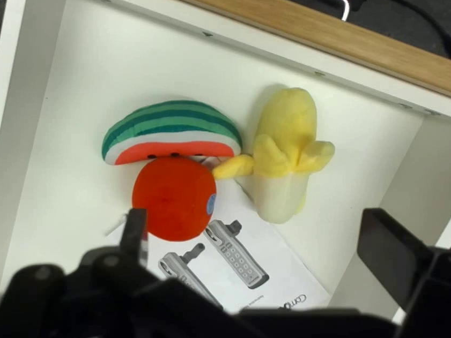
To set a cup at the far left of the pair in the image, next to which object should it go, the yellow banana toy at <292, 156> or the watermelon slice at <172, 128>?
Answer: the watermelon slice
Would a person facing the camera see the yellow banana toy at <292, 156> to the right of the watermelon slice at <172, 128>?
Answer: no
